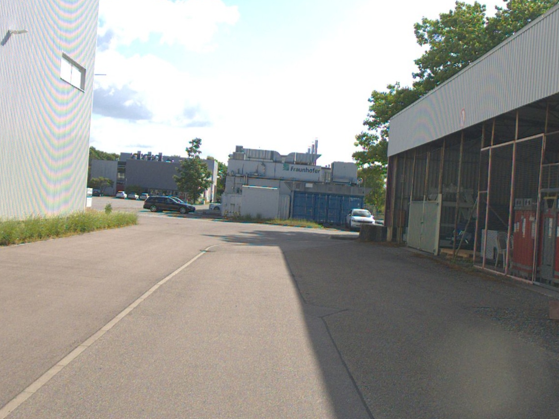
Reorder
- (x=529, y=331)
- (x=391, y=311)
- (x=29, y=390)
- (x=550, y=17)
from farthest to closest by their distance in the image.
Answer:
(x=550, y=17) > (x=391, y=311) > (x=529, y=331) > (x=29, y=390)

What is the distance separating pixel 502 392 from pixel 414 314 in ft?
16.2

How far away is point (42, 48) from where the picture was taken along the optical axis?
94.6 feet

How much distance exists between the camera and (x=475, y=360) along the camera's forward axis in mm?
8255

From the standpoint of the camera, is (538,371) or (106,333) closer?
(538,371)

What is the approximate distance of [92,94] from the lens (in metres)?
37.2

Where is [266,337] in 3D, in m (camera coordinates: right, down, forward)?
(-0.15, 1.41, 9.11)

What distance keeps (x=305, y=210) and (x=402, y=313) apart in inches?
2142

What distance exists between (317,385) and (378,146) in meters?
40.6

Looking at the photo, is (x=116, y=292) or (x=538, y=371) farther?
(x=116, y=292)

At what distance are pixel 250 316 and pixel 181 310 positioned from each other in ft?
3.34

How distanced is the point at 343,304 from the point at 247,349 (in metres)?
4.34

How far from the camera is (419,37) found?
157ft

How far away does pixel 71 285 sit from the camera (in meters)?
12.8

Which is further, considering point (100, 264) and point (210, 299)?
point (100, 264)

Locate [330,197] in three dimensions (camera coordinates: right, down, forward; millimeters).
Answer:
(4247, -955, 66217)

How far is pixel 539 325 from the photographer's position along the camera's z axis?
1104 centimetres

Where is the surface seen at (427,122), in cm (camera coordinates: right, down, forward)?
(541, -305, 2877)

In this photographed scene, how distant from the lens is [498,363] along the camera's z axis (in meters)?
8.12

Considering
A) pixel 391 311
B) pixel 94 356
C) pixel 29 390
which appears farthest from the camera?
pixel 391 311

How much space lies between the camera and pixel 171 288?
13.6 metres

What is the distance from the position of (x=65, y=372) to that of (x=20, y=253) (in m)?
11.2

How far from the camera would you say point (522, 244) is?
19090 millimetres
